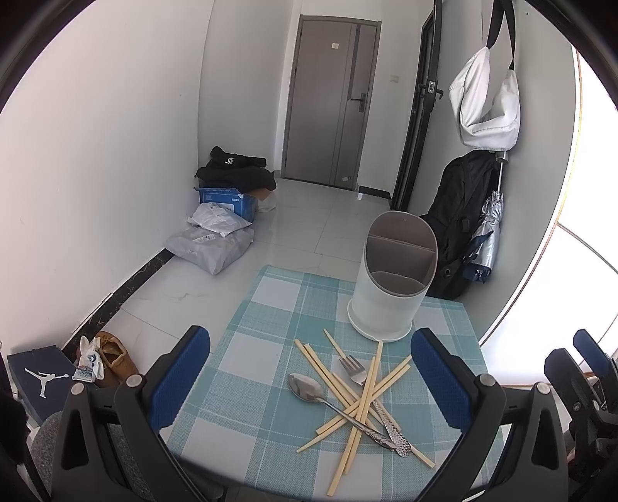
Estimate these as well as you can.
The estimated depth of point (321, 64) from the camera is 1769 mm.
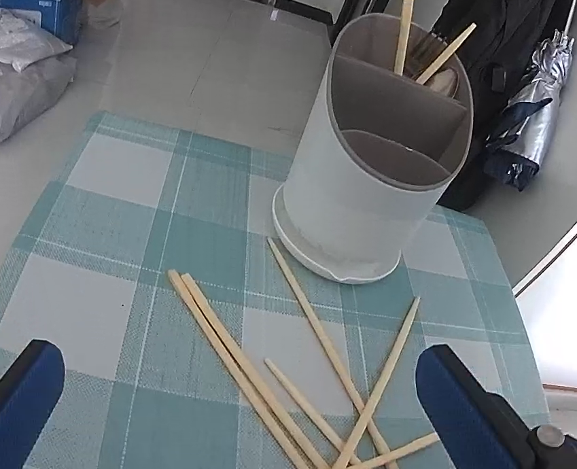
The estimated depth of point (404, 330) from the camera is 301 mm.
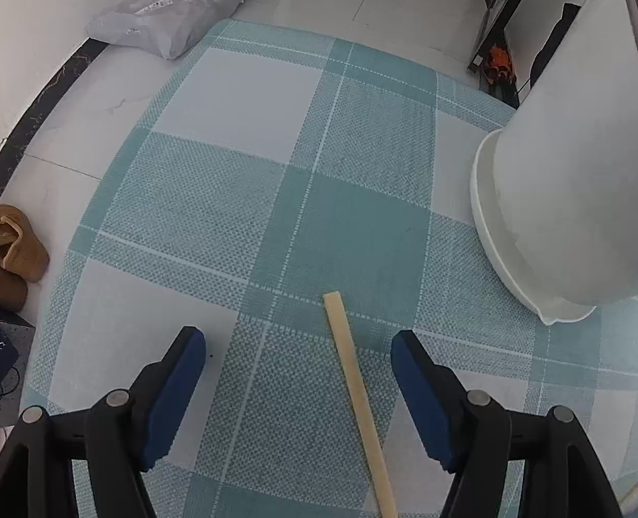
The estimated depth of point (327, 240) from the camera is 134 mm.
